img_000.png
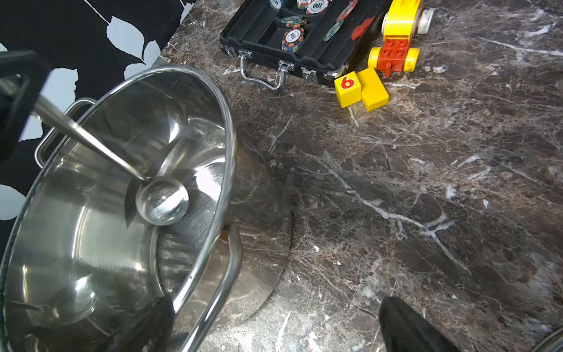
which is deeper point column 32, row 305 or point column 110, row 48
point column 110, row 48
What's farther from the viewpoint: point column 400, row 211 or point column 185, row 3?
point column 185, row 3
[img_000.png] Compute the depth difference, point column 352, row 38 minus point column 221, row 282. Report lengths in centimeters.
22.5
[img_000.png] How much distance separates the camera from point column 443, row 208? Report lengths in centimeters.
24.1
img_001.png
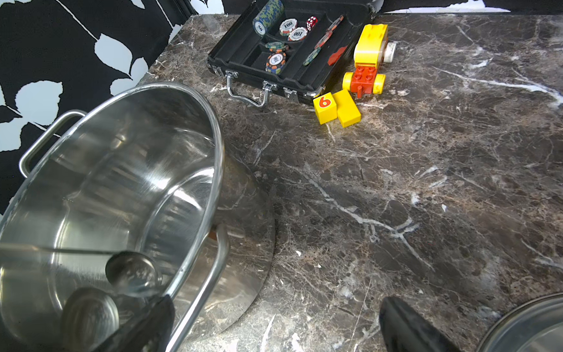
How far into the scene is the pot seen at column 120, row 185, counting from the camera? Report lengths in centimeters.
29.8
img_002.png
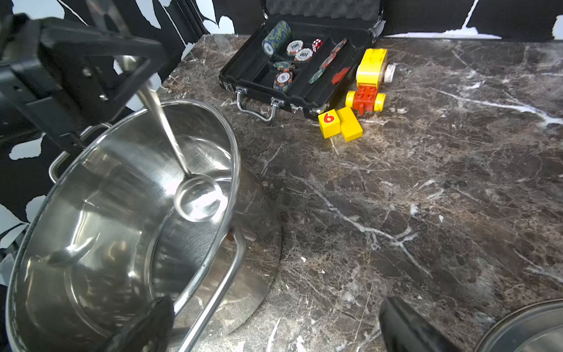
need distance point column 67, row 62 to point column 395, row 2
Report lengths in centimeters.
51.9
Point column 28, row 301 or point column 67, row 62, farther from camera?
point column 28, row 301
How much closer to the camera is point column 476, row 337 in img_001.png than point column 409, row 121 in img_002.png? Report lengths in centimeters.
14.7
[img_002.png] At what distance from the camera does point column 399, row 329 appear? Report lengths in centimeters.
8.0
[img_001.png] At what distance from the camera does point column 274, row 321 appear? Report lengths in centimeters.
25.6
